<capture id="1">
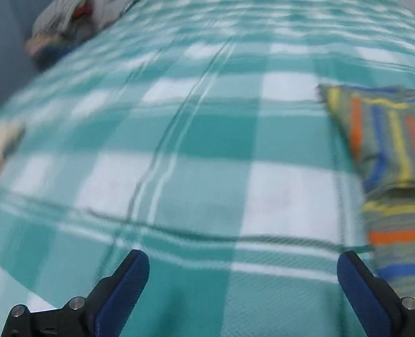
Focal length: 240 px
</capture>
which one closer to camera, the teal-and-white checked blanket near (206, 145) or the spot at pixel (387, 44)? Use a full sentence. Looking at the teal-and-white checked blanket near (206, 145) and the spot at pixel (387, 44), the camera sits closer to the teal-and-white checked blanket near (206, 145).
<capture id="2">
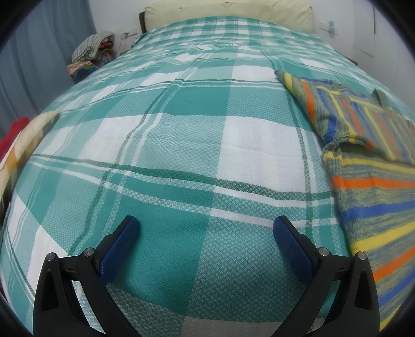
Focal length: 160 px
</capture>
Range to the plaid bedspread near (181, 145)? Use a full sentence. From the viewpoint of this photo, the plaid bedspread near (181, 145) is 12.8 centimeters away.
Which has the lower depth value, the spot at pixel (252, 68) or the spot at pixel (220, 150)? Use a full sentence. Between the spot at pixel (252, 68) and the spot at pixel (220, 150), the one that comes first in depth is the spot at pixel (220, 150).
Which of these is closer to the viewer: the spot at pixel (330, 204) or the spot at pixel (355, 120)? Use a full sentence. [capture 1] Out of the spot at pixel (330, 204) and the spot at pixel (355, 120), closest to the camera is the spot at pixel (330, 204).
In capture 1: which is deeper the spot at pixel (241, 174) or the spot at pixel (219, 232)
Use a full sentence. Depth comparison of the spot at pixel (241, 174) and the spot at pixel (219, 232): the farther is the spot at pixel (241, 174).
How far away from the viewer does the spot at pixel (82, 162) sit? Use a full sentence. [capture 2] The range from the camera to the spot at pixel (82, 162) is 13.5 centimeters.
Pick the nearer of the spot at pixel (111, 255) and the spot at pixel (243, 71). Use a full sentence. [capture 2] For the spot at pixel (111, 255) versus the spot at pixel (243, 71), closer to the camera is the spot at pixel (111, 255).
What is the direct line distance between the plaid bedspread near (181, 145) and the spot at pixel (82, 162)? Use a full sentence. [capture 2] Measured point to point, the plaid bedspread near (181, 145) and the spot at pixel (82, 162) are 11.4 centimeters apart.
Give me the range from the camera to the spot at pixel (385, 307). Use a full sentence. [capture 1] Looking through the camera, the spot at pixel (385, 307) is about 5.3 centimeters away.
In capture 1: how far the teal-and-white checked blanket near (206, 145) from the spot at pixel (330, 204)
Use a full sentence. Going straight from the teal-and-white checked blanket near (206, 145) to the spot at pixel (330, 204) covers 12.1 centimeters.
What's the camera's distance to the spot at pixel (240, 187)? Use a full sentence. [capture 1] The camera depth at the spot at pixel (240, 187) is 18.3 centimeters.
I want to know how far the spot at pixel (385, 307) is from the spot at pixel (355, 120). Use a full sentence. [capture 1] Taking depth into account, the spot at pixel (385, 307) and the spot at pixel (355, 120) are 19.7 centimeters apart.
